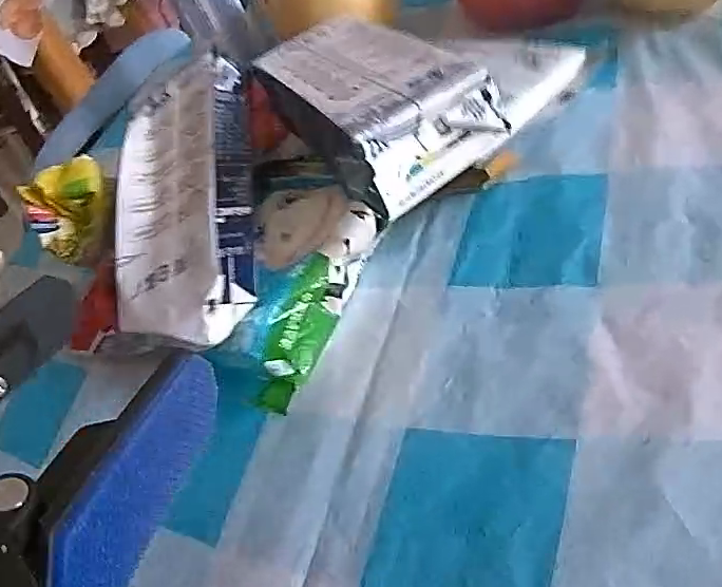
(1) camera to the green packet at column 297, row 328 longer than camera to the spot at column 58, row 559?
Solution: yes
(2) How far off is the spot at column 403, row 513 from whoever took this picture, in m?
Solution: 0.192
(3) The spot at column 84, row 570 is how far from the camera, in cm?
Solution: 7.5
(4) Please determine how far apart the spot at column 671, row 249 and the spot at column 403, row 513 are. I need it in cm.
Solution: 12.6
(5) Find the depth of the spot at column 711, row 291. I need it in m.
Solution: 0.190
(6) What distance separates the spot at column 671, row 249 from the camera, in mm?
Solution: 207
